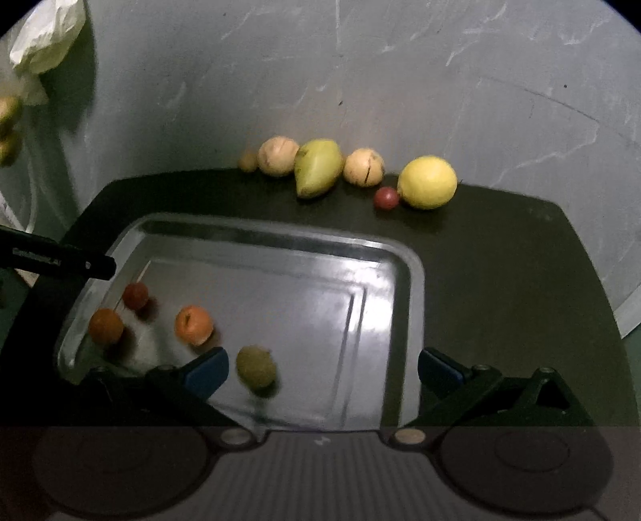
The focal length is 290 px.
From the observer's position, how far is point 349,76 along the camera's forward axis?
27.5 centimetres

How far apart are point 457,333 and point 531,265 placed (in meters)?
0.127

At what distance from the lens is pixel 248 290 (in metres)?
0.252

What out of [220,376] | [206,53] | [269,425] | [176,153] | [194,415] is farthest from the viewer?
[176,153]

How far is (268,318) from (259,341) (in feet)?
0.066

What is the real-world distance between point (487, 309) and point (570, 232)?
201 mm

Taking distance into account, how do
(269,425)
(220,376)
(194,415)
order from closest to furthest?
(194,415), (220,376), (269,425)

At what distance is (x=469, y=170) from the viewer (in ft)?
1.141

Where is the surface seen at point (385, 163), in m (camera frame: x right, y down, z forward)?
(0.089, -0.151, 0.364)

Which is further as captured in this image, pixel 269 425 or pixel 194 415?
pixel 269 425

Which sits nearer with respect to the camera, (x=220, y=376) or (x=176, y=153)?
(x=220, y=376)

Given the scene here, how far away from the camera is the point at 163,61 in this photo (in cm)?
25.5

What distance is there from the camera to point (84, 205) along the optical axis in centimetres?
46.5

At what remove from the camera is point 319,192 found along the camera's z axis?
0.309 m

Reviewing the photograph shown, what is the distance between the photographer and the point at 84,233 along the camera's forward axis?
1.067 ft

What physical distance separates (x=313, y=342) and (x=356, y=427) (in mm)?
71

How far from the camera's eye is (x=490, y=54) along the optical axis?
0.214m

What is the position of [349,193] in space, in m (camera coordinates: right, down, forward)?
(0.036, -0.094, 0.320)

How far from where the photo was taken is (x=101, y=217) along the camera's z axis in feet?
1.122

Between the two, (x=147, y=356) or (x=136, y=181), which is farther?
(x=136, y=181)

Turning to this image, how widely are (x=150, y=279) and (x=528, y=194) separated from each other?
508 millimetres

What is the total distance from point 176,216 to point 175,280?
8.0 cm

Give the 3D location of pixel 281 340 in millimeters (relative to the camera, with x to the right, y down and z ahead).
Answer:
(-28, 48, 225)
